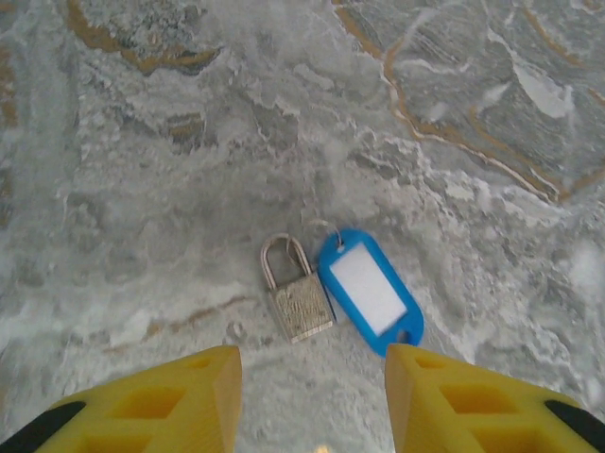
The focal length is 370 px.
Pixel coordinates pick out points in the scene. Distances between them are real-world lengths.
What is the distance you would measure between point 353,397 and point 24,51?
149 millimetres

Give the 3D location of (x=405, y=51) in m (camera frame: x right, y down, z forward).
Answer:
(0.033, -0.060, 0.125)

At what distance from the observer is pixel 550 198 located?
0.136m

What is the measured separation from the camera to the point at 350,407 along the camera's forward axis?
5.01 inches

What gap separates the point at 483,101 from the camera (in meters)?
0.130

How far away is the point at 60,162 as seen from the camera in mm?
110

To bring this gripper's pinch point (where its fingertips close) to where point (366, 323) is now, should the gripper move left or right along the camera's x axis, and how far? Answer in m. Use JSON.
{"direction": "right", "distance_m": 0.018}

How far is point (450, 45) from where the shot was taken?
0.419 feet

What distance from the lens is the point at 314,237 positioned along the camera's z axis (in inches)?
4.84

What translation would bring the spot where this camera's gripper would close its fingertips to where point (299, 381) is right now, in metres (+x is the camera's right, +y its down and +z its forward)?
(-0.004, 0.017, 0.031)

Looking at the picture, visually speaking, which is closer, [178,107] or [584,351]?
[178,107]

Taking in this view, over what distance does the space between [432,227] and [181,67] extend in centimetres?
9.8

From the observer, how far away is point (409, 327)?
0.414ft

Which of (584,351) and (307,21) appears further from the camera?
(584,351)

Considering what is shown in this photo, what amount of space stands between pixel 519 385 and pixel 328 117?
0.298 ft

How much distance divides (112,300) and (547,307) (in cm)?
15.3

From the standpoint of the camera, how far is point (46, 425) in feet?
0.189

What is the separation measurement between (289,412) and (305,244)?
2.24 inches

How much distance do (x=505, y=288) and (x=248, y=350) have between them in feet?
0.310

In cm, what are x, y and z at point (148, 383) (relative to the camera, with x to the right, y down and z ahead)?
(-3.0, 3.0, 7.1)

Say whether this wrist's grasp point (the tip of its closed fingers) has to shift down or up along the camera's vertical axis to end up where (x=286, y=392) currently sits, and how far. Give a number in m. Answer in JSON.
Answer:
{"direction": "down", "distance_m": 0.020}

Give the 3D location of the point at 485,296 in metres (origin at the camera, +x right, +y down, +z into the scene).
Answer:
(0.065, 0.025, 0.134)

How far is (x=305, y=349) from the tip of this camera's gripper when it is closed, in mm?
32

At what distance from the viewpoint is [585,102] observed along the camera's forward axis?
0.137 m
